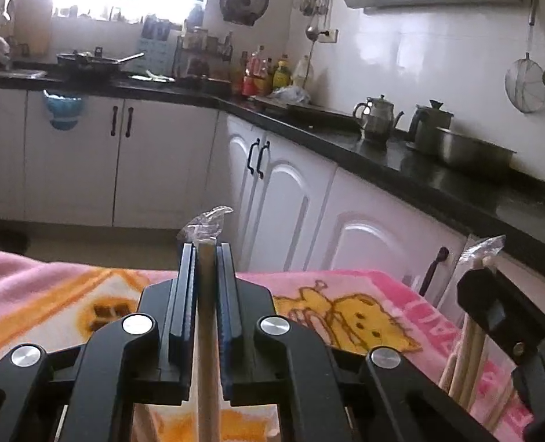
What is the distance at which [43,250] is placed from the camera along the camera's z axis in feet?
4.163

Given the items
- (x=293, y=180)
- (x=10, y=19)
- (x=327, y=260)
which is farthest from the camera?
(x=10, y=19)

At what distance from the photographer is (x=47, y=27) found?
4.547 ft

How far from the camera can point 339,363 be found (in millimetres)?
81

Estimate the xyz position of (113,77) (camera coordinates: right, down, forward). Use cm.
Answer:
(-69.5, -63.6, 138.5)

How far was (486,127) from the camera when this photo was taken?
993 mm

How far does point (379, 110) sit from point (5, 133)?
1406mm

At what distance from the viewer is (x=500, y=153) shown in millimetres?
811

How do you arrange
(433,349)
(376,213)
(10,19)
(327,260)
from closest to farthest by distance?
(433,349), (376,213), (327,260), (10,19)

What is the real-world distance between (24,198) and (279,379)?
159.8cm

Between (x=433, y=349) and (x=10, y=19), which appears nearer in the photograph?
(x=433, y=349)

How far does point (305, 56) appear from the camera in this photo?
171.2 cm

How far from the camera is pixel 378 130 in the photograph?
1.058 meters

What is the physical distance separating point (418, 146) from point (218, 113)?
871mm

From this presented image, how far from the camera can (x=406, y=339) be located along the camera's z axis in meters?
0.464

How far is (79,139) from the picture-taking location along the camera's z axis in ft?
4.177

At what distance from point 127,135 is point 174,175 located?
282mm

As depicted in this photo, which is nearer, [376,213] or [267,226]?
[376,213]

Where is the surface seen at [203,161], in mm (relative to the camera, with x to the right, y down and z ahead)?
(-309, -265, 1569)

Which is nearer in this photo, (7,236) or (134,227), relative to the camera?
(7,236)

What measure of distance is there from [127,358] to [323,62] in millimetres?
1921

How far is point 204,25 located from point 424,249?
5.849 feet

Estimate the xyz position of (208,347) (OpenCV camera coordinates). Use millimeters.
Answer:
(-19, 42, 110)
